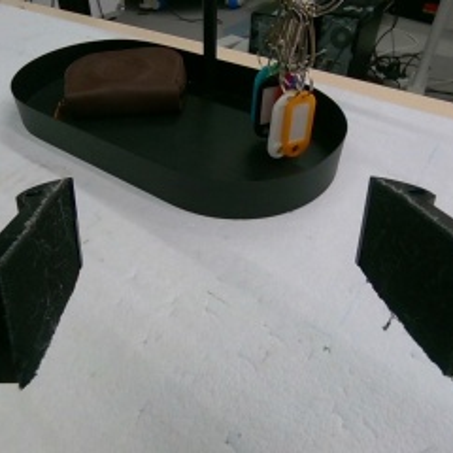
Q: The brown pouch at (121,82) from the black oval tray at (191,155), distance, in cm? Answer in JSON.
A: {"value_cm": 9.9}
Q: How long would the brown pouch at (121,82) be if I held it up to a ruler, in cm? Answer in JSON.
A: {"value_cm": 10.5}
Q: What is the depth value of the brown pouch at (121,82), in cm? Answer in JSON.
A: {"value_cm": 35.1}
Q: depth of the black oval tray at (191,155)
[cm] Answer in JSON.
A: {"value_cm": 31.3}
